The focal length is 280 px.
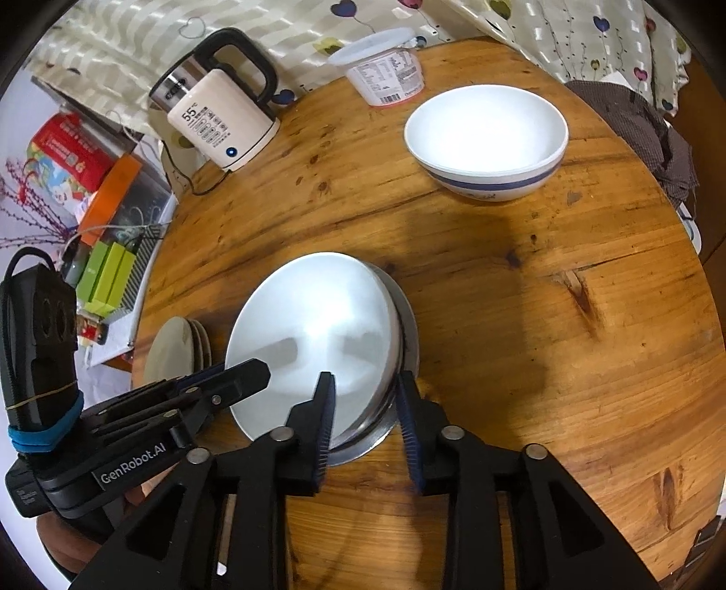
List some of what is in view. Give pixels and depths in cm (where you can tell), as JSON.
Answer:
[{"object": "cream electric kettle", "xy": [217, 123], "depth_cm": 33.1}, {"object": "white plastic tub", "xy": [385, 73], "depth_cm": 23.7}, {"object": "white bowl", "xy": [312, 336], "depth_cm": 18.1}, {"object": "blue band", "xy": [488, 186]}]

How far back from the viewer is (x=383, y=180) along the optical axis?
24.1 centimetres

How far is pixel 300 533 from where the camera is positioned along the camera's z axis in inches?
6.22

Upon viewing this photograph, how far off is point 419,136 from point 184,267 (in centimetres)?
39.1

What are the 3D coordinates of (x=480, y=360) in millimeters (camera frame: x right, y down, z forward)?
(70, 31, 153)

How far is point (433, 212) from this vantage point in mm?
204

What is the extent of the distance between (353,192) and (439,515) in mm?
271

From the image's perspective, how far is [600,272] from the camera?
13.1cm

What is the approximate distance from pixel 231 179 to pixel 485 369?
480 mm

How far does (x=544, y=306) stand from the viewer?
5.70 inches

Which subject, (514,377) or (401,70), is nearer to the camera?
(514,377)

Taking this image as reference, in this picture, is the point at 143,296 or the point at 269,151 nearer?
the point at 269,151

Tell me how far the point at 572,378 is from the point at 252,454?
0.529 ft

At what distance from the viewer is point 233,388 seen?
13.3 centimetres

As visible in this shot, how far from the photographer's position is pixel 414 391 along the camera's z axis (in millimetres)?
103

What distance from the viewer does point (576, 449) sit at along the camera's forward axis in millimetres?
107

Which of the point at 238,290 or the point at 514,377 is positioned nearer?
the point at 514,377

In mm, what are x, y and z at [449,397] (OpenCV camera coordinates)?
(52, 53, 154)
